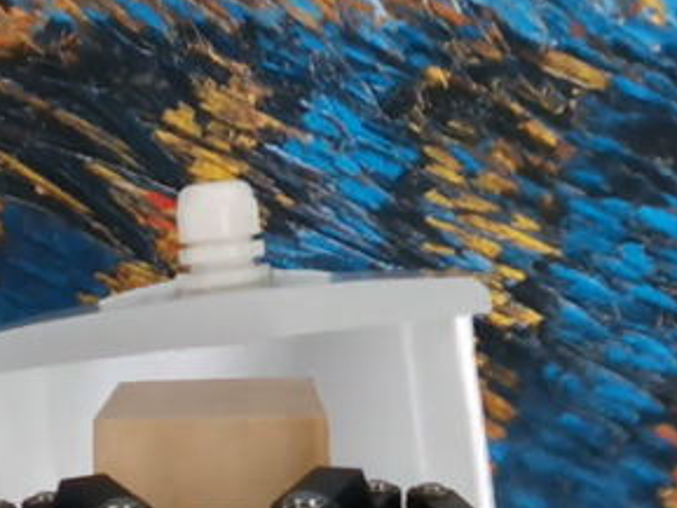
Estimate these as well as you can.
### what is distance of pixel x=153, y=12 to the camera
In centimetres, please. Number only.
51.2

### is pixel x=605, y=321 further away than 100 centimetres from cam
nope

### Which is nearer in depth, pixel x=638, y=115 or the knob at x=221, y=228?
knob at x=221, y=228

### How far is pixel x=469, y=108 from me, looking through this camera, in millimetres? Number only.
531

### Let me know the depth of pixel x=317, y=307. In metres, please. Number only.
0.336

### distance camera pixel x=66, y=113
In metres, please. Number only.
0.508

